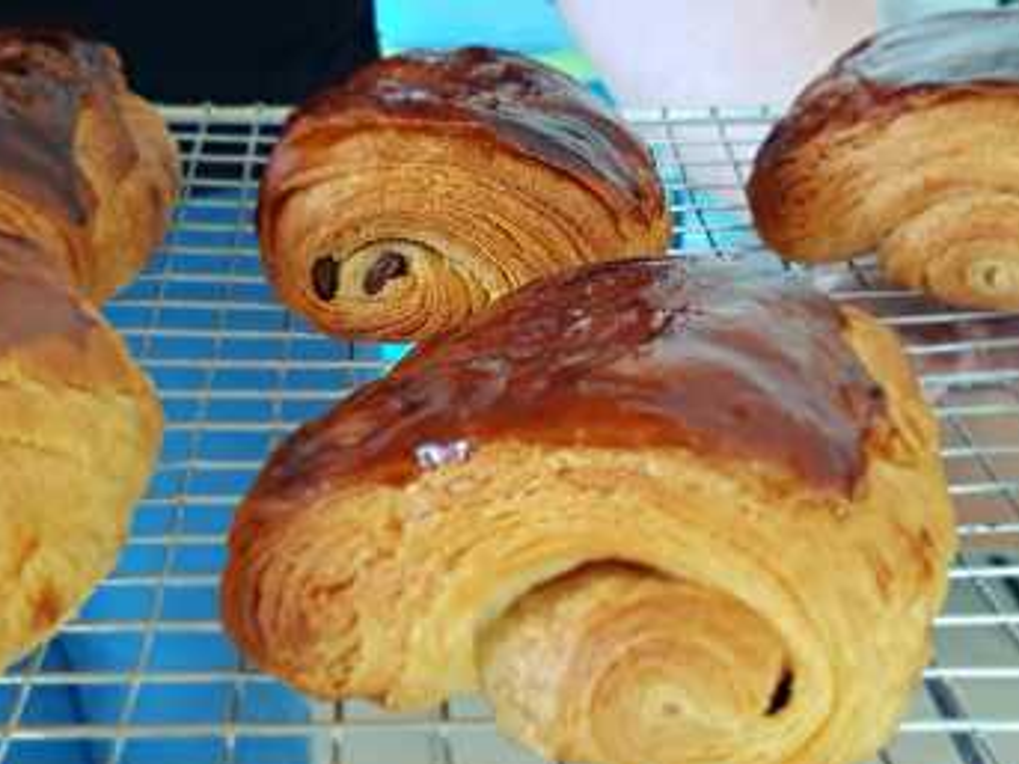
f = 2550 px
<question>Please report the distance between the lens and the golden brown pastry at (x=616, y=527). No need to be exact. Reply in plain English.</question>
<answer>The range from the camera to the golden brown pastry at (x=616, y=527) is 29 centimetres.</answer>
